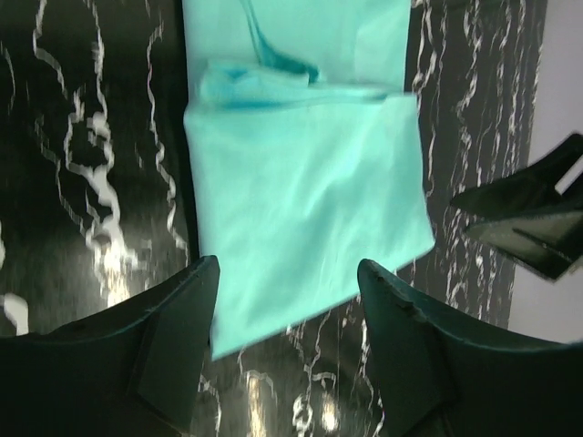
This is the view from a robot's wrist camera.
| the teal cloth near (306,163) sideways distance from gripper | right 1.2 centimetres |
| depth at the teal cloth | 27.5 centimetres |
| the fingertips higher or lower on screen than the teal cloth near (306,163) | lower |
